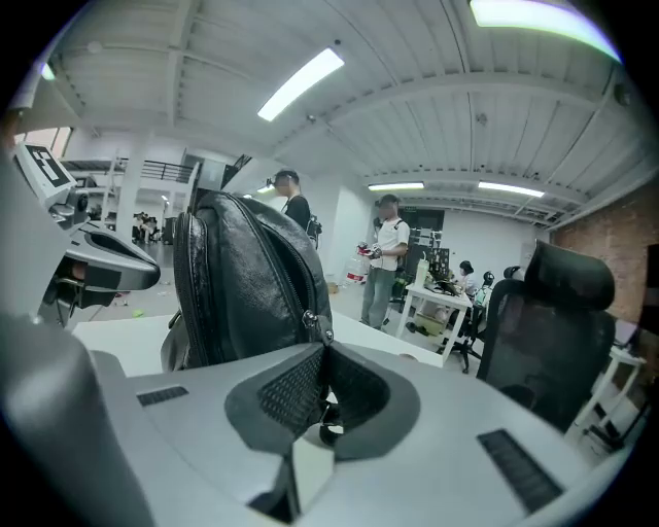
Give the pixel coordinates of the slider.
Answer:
(312, 322)

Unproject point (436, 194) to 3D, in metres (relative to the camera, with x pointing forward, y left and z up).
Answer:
(3.018, -2.520, 1.701)

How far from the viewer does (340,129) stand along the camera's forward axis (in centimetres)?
195.3

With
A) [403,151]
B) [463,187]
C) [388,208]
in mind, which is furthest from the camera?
[463,187]

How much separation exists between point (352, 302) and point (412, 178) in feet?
9.289

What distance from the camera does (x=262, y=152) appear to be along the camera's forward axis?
8.464 feet

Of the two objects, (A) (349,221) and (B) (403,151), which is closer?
(B) (403,151)

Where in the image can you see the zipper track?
(284, 275)

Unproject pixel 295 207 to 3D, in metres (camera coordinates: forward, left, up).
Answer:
(1.164, 0.259, 0.466)

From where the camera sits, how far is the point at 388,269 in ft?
5.317

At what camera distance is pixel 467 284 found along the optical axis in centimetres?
200.1

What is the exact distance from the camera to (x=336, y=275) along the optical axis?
3620 mm

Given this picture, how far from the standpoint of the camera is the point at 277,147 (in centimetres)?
252.2

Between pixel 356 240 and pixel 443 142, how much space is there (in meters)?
2.755

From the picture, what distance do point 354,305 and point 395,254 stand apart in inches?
61.08

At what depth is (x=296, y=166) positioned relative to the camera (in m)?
3.264

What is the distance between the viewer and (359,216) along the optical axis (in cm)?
379.8

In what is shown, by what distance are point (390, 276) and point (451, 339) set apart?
862mm

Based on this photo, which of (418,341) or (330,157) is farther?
(330,157)
